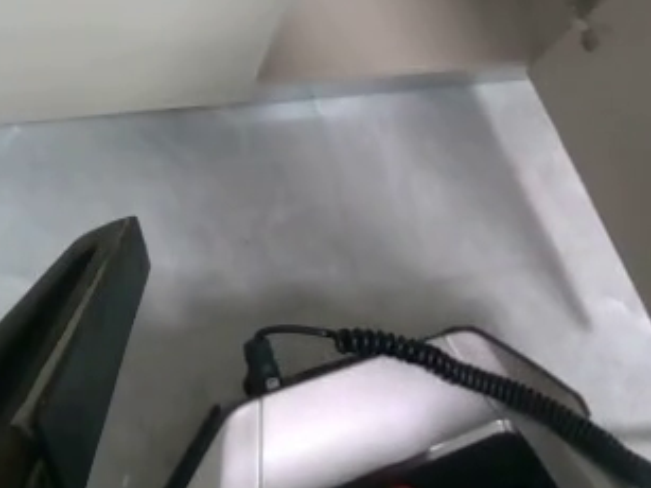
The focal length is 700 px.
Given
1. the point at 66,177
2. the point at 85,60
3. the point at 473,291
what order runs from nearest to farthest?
the point at 85,60
the point at 66,177
the point at 473,291

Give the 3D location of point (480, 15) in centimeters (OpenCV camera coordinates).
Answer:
(18.8, -27.9, 84.4)

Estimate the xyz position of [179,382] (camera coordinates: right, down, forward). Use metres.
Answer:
(-0.161, 0.153, 0.757)

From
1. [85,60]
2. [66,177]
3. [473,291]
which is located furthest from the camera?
[473,291]

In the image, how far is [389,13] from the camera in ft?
2.62

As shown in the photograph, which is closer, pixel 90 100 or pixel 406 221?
pixel 90 100

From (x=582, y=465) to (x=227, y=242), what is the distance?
45.0 cm

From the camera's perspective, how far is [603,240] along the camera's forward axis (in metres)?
0.98

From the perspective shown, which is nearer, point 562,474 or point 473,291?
point 562,474

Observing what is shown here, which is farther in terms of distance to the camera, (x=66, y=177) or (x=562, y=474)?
(x=66, y=177)

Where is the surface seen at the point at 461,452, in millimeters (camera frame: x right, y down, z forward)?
(111, 172, 558)

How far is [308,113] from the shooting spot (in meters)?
0.88

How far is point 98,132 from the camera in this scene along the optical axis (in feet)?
2.59

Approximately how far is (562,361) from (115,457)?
577 millimetres

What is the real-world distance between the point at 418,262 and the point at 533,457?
1.151ft

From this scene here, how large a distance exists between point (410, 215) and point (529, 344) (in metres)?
0.23

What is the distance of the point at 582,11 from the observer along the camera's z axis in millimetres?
782

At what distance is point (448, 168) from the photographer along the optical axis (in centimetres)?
93.1

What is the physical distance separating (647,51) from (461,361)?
400 millimetres

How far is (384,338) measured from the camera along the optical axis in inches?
22.04

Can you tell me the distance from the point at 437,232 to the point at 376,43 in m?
0.26

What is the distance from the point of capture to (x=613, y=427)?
36.02 inches

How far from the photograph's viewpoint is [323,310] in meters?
0.83
